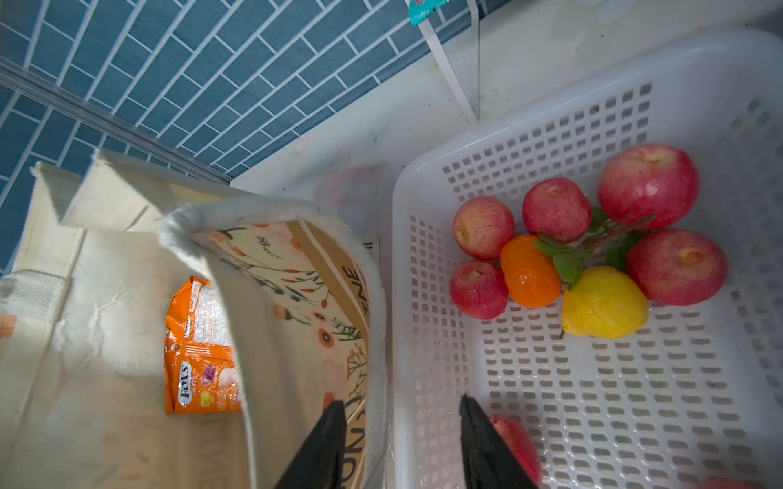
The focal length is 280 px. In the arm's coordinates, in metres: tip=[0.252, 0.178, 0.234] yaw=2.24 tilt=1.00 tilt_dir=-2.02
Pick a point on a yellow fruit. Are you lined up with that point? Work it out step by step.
Yellow fruit: at (604, 306)
Where the gripper would land if lowered straight down: (525, 390)
Error right in the image ≈ 0.075 m
Error up in the image ≈ 0.056 m
Image right, in the arm's axes = (cos(yaw), sin(yaw)) = (cos(2.24), sin(2.24)) = (-0.620, 0.784)
Image up, in the arm's axes = (-sin(yaw), cos(yaw)) = (-0.784, -0.620)
Move = error right × image right + error up × image up = 0.075 × (-0.620, 0.784) + 0.056 × (-0.784, -0.620) = (-0.090, 0.024) m
Target = tip + move = (0.252, 0.178) + (-0.090, 0.024) = (0.162, 0.202) m
Distance to move = √((-0.090)² + 0.024²) = 0.093 m
Lined up (within 0.02 m)? 0.093 ≥ 0.02, so no
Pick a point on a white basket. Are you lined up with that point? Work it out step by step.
White basket: at (656, 408)
Where the gripper would land if lowered straight down: (525, 390)
Error right in the image ≈ 0.093 m
Error up in the image ≈ -0.011 m
Image right, in the arm's axes = (cos(yaw), sin(yaw)) = (cos(2.24), sin(2.24)) = (-0.620, 0.784)
Image up, in the arm's axes = (-sin(yaw), cos(yaw)) = (-0.784, -0.620)
Move = error right × image right + error up × image up = 0.093 × (-0.620, 0.784) + (-0.011) × (-0.784, -0.620) = (-0.049, 0.080) m
Target = tip + move = (0.252, 0.178) + (-0.049, 0.080) = (0.203, 0.258) m
Distance to move = √((-0.049)² + 0.080²) = 0.094 m
Lined up (within 0.02 m)? 0.094 ≥ 0.02, so no
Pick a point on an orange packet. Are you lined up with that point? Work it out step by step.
Orange packet: at (202, 377)
Where the gripper would land if lowered straight down: (525, 390)
Error right in the image ≈ -0.274 m
Error up in the image ≈ 0.013 m
Image right, in the arm's axes = (cos(yaw), sin(yaw)) = (cos(2.24), sin(2.24)) = (-0.620, 0.784)
Image up, in the arm's axes = (-sin(yaw), cos(yaw)) = (-0.784, -0.620)
Move = error right × image right + error up × image up = -0.274 × (-0.620, 0.784) + 0.013 × (-0.784, -0.620) = (0.160, -0.223) m
Target = tip + move = (0.252, 0.178) + (0.160, -0.223) = (0.412, -0.045) m
Distance to move = √(0.160² + (-0.223)²) = 0.274 m
Lined up (within 0.02 m)? 0.274 ≥ 0.02, so no
